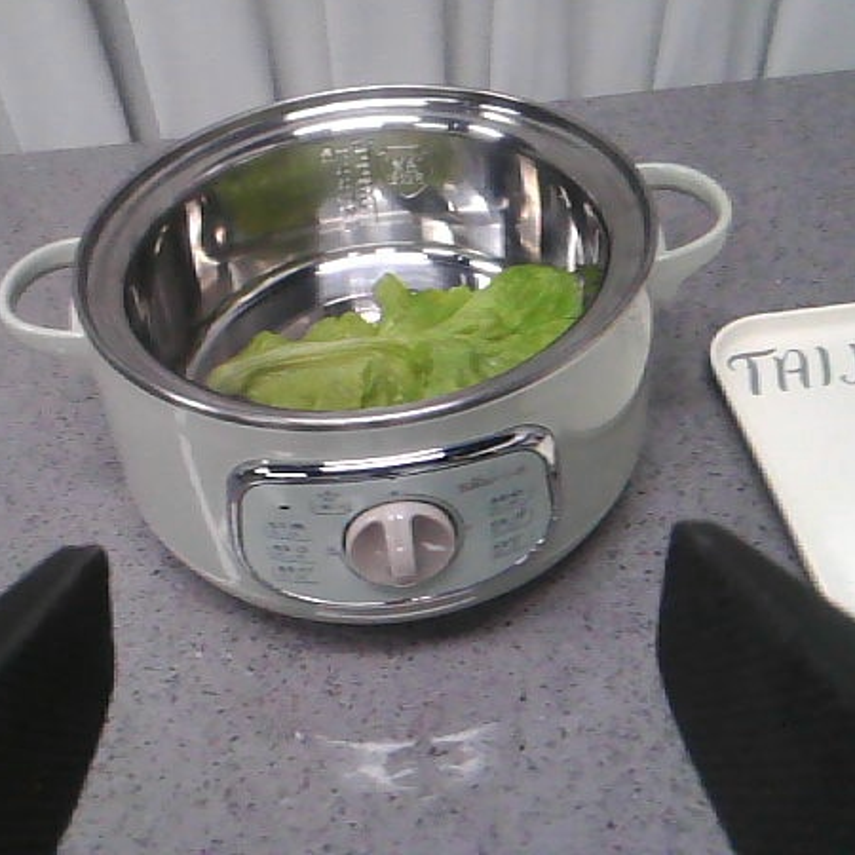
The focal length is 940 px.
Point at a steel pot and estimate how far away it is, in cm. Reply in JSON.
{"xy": [173, 456], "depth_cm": 33.9}
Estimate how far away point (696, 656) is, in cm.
10.8
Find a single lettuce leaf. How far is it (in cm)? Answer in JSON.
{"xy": [420, 333], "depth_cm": 42.4}
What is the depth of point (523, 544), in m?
0.347
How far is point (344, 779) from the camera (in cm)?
35.6
